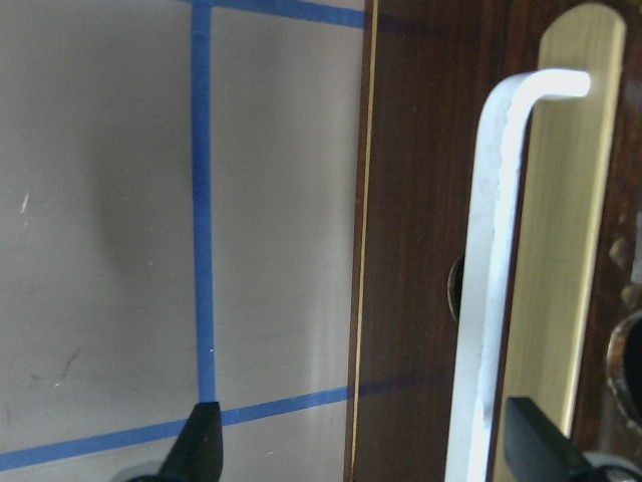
If the long brass plate at (x=563, y=201) swapped spots with whatever lies at the centre of the frame, would the centre item head left or right?

right

A tight bounding box around the blue tape at (x=202, y=201) must grow to also include the pale bent handle at (x=498, y=252). Which side edge has to be pushed outward, the left or right one?

right

To drop the pale bent handle at (x=498, y=252) out of the shot soonest, which way should the camera pan, right or left?

left

Coming at the blue tape at (x=202, y=201) from the side opposite the gripper: is that from the left or right in the image?

left

